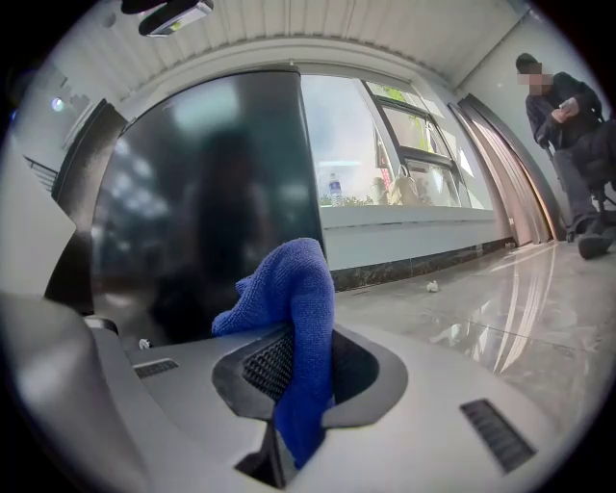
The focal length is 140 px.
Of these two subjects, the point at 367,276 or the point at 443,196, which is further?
the point at 443,196

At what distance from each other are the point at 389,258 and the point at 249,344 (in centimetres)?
73.8

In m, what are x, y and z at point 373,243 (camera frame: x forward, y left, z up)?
(0.675, -0.300, 0.021)

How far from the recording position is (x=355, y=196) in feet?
4.201

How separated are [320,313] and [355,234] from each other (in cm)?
63.1

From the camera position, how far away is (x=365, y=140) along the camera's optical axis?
1.259 metres

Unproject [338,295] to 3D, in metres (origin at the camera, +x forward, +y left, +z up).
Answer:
(0.584, -0.108, -0.199)

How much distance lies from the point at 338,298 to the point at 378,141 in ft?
5.514

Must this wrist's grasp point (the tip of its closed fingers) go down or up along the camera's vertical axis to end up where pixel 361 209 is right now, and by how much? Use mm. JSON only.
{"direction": "up", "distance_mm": 237}

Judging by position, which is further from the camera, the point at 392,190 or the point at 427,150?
the point at 427,150

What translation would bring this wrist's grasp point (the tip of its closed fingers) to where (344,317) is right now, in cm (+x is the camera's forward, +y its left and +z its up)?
(25.9, -9.3, -13.6)

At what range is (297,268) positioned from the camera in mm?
88

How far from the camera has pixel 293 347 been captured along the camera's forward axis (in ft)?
0.272

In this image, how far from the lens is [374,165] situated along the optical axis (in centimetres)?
128.5

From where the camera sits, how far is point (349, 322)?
330 millimetres

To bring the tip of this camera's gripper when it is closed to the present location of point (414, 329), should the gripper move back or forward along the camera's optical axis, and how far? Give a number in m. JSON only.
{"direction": "forward", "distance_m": 0.124}

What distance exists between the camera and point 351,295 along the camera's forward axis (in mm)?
564

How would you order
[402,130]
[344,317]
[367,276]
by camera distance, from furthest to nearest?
[402,130] > [367,276] > [344,317]

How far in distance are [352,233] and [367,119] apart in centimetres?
152.7

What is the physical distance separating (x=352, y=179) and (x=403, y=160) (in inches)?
19.39

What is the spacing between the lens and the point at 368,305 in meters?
0.420

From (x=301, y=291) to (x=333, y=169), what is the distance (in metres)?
1.391

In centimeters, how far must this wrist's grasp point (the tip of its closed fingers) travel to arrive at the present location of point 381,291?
54.7

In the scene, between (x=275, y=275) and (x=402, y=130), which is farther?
(x=402, y=130)

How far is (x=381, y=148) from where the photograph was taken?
1.315m

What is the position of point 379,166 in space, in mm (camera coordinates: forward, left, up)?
(1328, -708, 856)

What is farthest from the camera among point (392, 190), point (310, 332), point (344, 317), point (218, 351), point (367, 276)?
point (392, 190)
